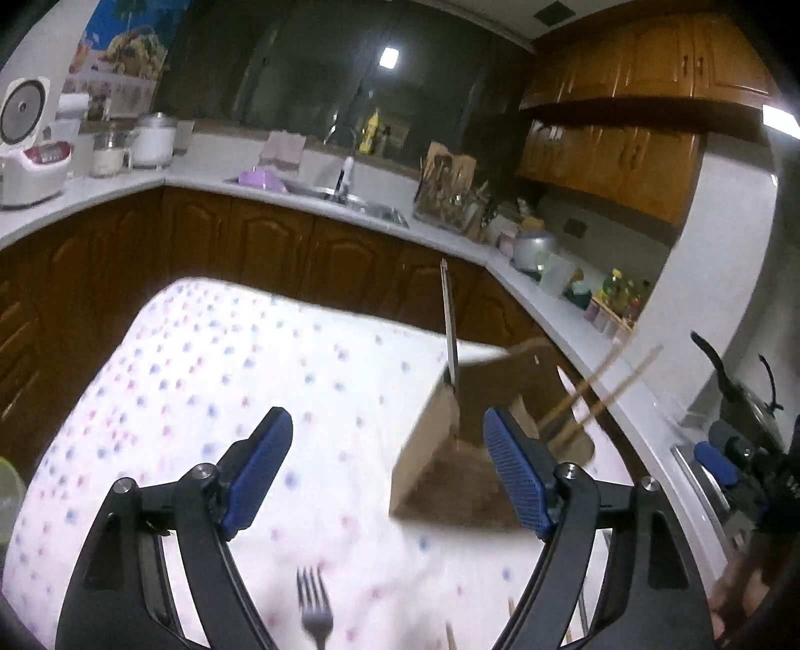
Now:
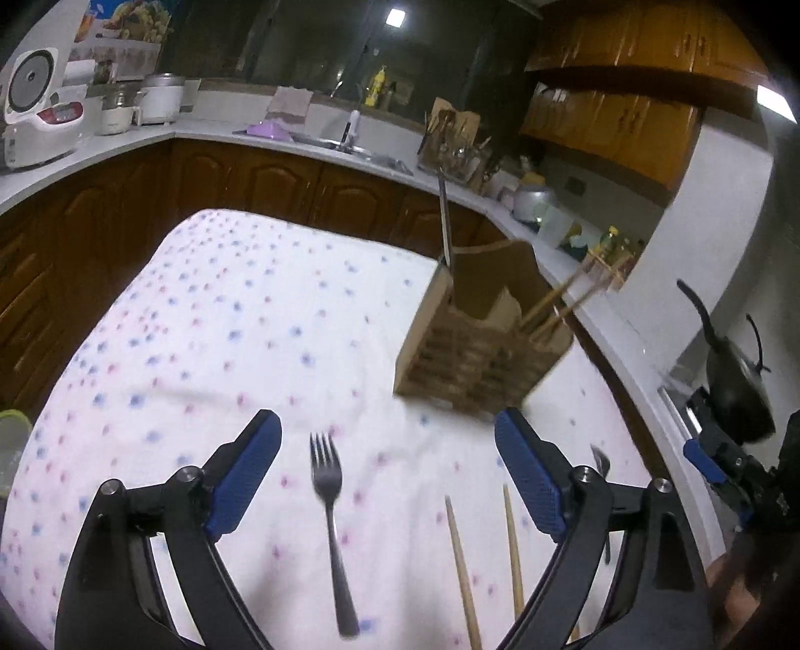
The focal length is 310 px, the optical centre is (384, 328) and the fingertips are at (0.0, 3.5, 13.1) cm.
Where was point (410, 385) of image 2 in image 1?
[408, 508]
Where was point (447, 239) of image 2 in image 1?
[455, 352]
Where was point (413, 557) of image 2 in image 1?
out of view
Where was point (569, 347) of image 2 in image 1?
[591, 457]
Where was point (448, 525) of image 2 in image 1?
[448, 648]
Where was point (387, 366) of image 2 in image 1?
[382, 482]
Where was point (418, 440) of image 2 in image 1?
[417, 568]
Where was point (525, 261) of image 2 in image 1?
[541, 367]
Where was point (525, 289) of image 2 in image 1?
[541, 393]
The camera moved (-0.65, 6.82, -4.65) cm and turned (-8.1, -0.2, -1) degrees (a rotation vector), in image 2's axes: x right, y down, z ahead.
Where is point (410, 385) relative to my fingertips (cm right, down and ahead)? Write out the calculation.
Same point in image 1: (408, 508)
Lens distortion: too large to triangulate
Depth ≈ 30.9 cm
Right of the camera = (x - centre x) · depth / focal length = (410 - 384) · 30.9 / 310 = 2.6 cm
Down from the camera = (y - centre y) · depth / focal length = (385 - 328) · 30.9 / 310 = 5.7 cm
From the fingertips = (right, down, depth) - fingertips = (2.6, 5.7, 30.9) - (0.0, 3.5, 13.1) = (2.6, 2.2, 17.8) cm
Between the fingers? no
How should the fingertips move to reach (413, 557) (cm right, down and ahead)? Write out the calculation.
Same point in image 1: out of view, so can't triangulate
Depth ≈ 18.8 cm
Right of the camera ≈ 2.2 cm
Down from the camera ≈ 17.5 cm
From the fingertips = (right, down, depth) - fingertips = (2.2, 17.5, 18.8) - (0.0, 3.5, 13.1) = (2.2, 14.0, 5.7) cm
Between the fingers? no
